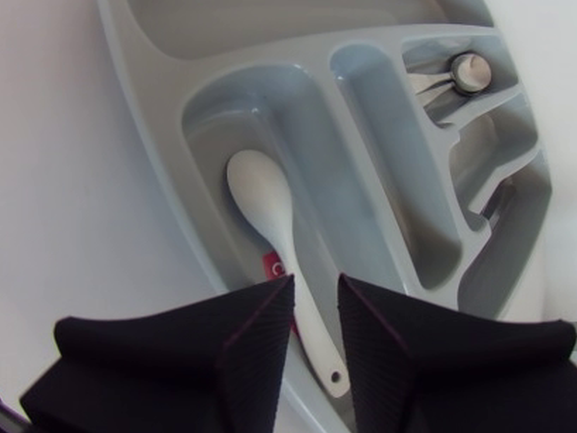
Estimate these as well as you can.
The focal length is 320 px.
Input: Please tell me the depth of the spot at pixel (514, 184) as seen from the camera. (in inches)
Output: 12.0
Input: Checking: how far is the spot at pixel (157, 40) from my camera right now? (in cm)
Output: 12.0
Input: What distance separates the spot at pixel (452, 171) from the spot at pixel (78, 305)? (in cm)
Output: 25.9
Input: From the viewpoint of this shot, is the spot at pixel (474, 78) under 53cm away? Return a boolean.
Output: True
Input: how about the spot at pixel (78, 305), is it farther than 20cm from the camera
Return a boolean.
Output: False
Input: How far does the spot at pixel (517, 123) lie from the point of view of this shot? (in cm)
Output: 27.4
